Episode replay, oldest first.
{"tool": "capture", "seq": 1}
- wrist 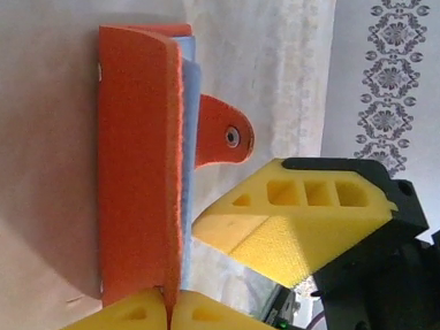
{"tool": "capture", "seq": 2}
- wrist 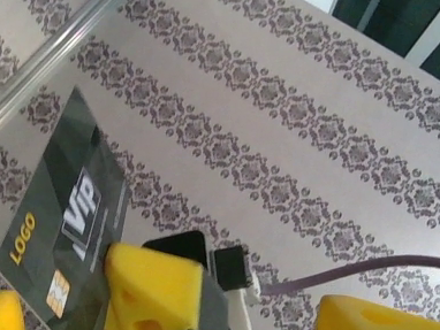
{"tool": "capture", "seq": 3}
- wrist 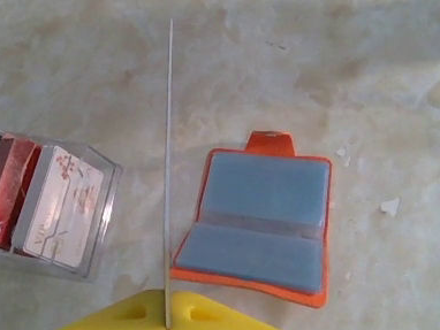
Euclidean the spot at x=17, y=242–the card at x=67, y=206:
0.05 metres
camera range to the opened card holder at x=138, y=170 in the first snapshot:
0.12 metres
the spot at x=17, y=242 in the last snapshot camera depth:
0.32 metres
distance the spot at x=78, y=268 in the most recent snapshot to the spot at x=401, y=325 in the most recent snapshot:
0.24 metres
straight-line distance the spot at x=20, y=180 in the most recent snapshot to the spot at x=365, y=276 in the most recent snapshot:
0.27 metres
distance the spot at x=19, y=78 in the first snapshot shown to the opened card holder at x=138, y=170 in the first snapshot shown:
0.04 metres
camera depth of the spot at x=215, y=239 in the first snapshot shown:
0.16 metres
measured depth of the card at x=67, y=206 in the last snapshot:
0.36 metres
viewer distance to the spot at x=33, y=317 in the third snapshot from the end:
0.13 metres
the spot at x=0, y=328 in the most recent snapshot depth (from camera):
0.35 metres
